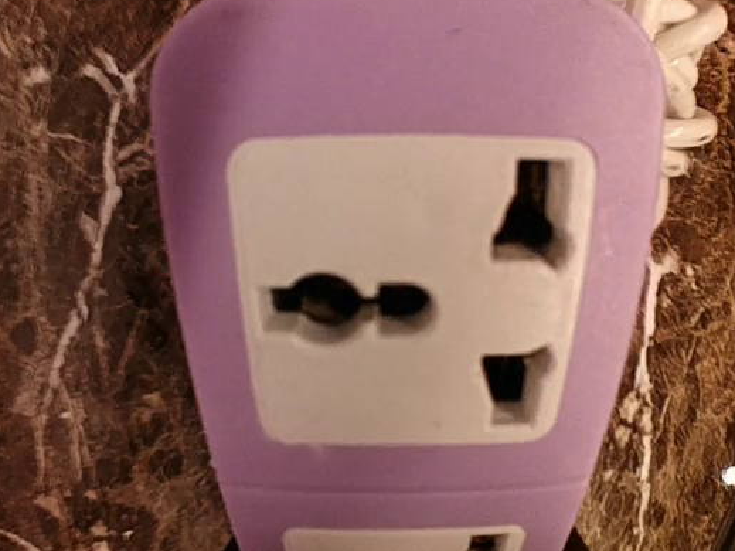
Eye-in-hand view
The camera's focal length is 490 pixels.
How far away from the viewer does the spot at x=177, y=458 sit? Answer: 18.4 centimetres.
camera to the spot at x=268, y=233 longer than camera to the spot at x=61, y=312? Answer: No.
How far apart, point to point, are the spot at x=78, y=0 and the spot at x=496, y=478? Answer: 23.2 centimetres.
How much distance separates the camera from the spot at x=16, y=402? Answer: 17.8 centimetres.
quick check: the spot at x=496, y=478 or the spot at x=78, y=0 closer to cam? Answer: The spot at x=496, y=478.
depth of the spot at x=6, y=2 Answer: 16.1 centimetres.
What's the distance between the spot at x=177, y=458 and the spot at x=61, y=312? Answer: 7.9 centimetres.
